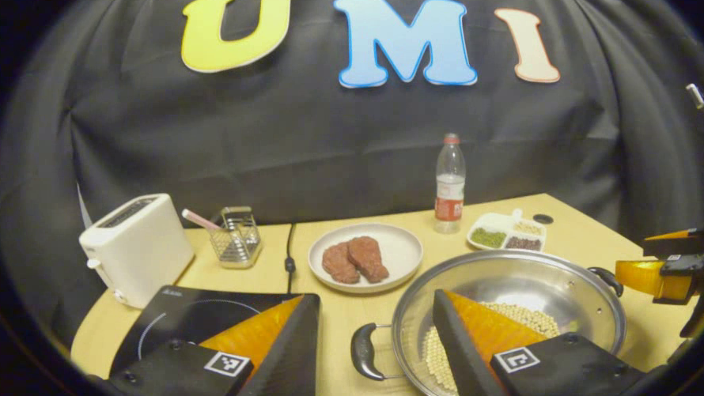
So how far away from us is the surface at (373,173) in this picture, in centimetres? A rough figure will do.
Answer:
63 cm
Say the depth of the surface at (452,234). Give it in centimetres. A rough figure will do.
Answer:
52 cm
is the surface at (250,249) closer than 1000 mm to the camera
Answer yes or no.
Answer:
Yes
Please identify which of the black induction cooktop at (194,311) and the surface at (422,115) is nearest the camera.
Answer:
The black induction cooktop at (194,311)
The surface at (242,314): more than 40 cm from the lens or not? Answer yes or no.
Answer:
No
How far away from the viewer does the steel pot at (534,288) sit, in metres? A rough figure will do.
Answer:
0.26 m
